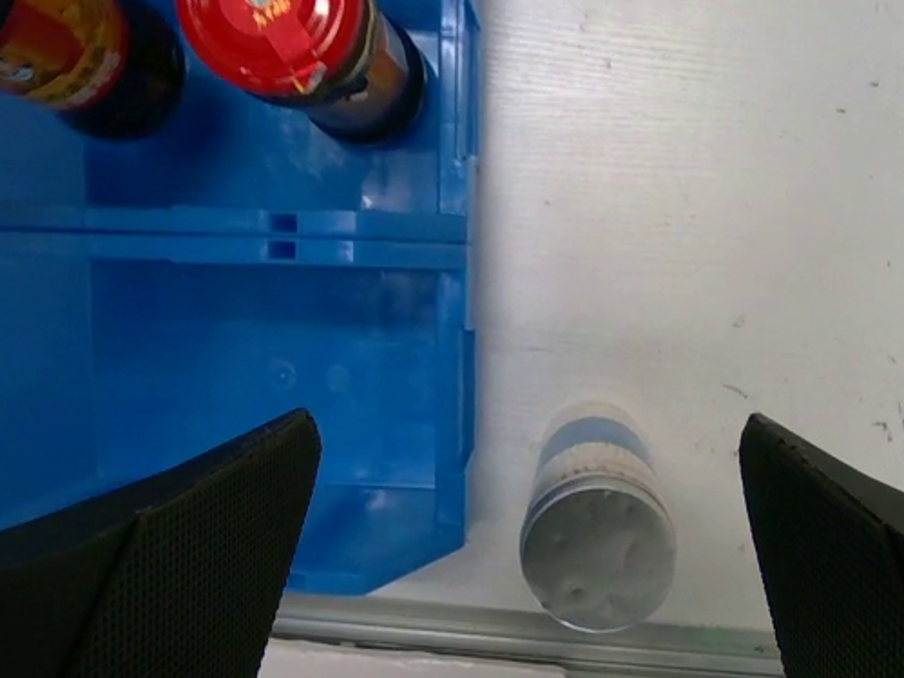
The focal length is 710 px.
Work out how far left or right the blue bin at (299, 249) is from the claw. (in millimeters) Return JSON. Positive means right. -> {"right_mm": -98}
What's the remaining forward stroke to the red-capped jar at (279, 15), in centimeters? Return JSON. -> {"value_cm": 16.5}
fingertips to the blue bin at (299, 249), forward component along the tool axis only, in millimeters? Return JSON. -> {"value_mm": 129}
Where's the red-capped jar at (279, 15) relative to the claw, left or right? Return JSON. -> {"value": "left"}
